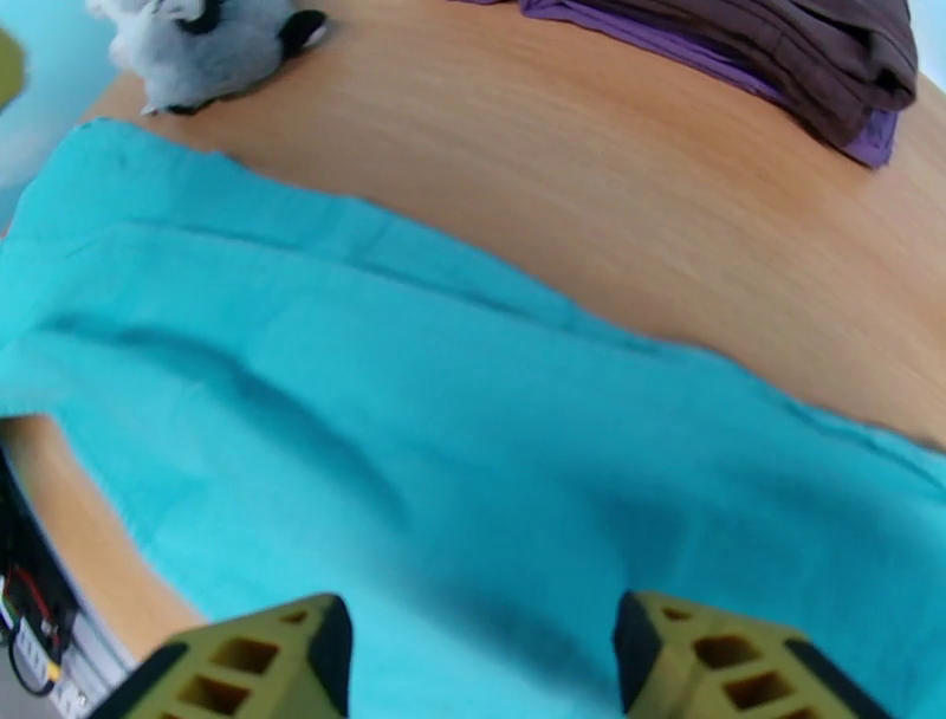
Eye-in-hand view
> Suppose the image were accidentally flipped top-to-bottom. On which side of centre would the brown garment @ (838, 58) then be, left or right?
Right.
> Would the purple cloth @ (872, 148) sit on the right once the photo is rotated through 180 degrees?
No.
